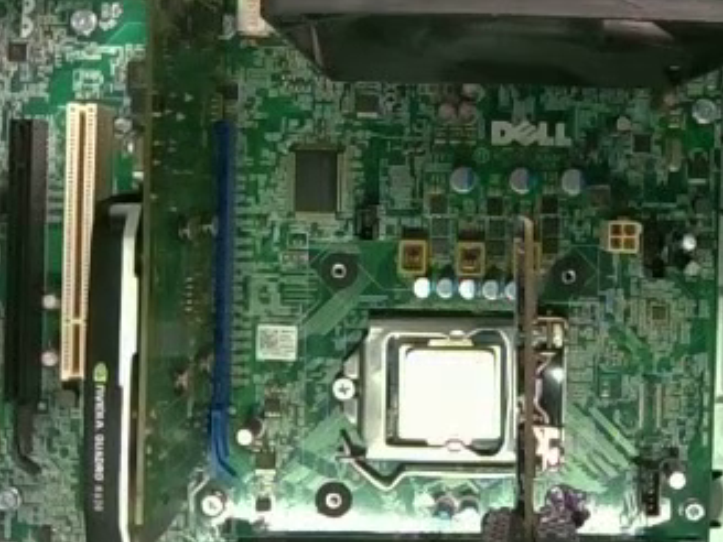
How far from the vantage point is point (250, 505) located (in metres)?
0.30

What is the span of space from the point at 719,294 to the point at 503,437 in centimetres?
8.8

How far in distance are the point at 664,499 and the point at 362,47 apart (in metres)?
0.19

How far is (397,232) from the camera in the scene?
0.941 ft

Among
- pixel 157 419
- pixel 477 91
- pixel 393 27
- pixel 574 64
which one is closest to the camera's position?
pixel 393 27

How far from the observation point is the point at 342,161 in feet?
0.94

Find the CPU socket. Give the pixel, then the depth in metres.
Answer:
(446, 395), 0.284 metres

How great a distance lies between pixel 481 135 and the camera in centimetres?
28.1

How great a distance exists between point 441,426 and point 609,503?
0.204 feet

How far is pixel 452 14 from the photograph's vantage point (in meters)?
0.14

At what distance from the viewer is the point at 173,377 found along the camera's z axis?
243 mm

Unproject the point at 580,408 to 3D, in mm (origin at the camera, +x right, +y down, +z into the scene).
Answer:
(73, 45, 286)

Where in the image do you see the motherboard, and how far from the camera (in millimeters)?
(433,157), 284 millimeters

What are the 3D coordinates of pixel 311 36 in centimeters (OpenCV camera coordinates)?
(-1.0, -4.6, 17.2)

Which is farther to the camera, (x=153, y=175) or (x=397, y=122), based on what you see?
(x=397, y=122)

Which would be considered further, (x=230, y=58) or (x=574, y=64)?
(x=230, y=58)

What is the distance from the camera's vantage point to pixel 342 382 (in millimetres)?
290

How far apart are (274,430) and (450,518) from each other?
65 mm

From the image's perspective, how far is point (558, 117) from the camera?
27.8 centimetres
